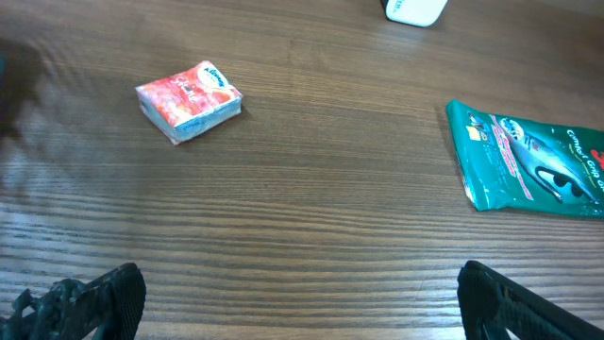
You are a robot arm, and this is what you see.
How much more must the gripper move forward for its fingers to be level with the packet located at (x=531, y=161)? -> Estimated 24.9 centimetres.
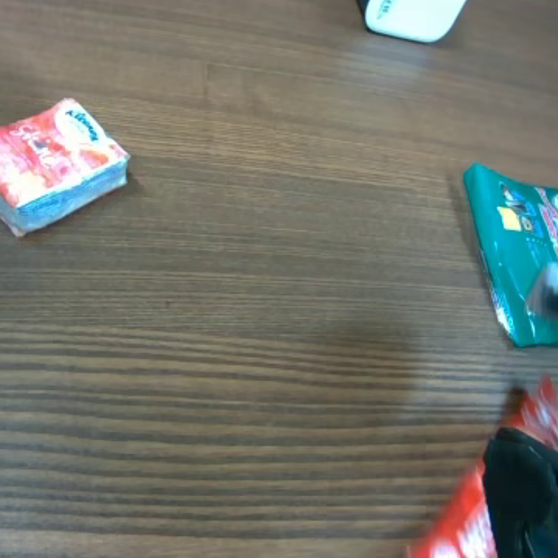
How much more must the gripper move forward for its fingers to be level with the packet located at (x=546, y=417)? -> Estimated 14.6 centimetres.
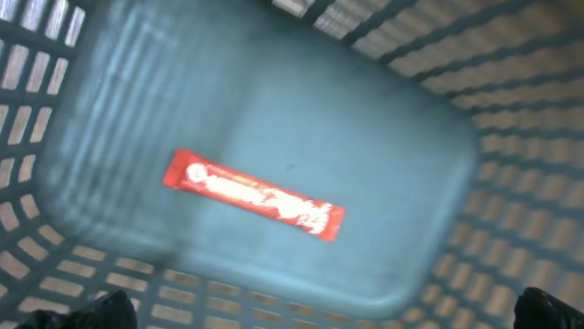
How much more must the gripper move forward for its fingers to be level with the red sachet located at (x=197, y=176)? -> Estimated 20.4 centimetres.
